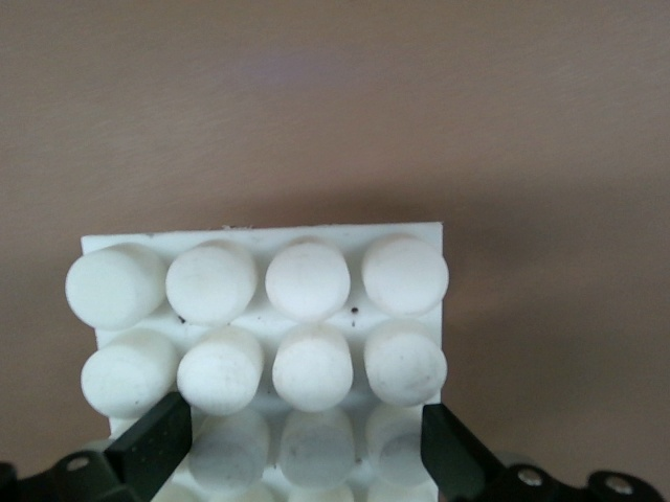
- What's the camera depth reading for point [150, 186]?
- 14.5 centimetres
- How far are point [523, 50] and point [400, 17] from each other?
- 4.5 centimetres
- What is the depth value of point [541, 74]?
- 14.2 centimetres
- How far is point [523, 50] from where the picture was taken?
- 14.0 centimetres
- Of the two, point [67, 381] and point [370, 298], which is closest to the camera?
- Point [370, 298]
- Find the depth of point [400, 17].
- 13.7 centimetres
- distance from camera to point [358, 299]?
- 13.6 centimetres
